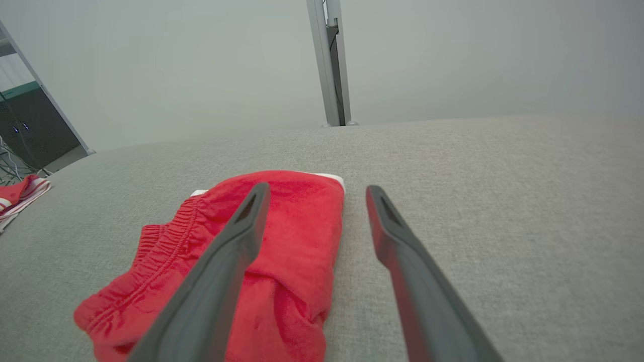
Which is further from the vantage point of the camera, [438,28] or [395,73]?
[395,73]

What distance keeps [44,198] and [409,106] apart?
77.3 centimetres

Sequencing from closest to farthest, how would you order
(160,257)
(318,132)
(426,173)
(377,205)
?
(377,205)
(160,257)
(426,173)
(318,132)

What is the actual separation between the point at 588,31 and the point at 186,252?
0.824 m

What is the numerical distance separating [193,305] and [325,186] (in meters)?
0.156

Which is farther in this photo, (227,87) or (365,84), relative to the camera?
(227,87)

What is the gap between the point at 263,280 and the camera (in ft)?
0.471

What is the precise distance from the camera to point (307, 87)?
0.677 meters

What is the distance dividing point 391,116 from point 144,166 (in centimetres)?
58.3

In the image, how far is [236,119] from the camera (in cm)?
77.1

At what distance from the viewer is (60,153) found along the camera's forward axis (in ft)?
5.466

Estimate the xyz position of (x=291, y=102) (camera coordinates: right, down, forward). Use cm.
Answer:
(-8.5, -21.8, 70.7)

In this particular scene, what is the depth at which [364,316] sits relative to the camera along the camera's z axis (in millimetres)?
151

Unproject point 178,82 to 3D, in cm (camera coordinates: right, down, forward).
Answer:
(-43.0, -28.8, 73.2)

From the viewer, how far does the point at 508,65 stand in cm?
55.6

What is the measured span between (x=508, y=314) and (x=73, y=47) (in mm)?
1162

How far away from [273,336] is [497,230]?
0.574ft

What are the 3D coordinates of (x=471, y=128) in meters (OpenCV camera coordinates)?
(0.204, -0.067, 0.331)

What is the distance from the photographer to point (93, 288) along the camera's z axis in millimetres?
206

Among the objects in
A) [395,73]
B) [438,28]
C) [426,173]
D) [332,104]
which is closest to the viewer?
[426,173]

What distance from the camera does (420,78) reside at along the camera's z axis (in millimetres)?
613

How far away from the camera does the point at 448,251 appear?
17.7cm

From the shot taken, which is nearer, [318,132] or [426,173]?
[426,173]
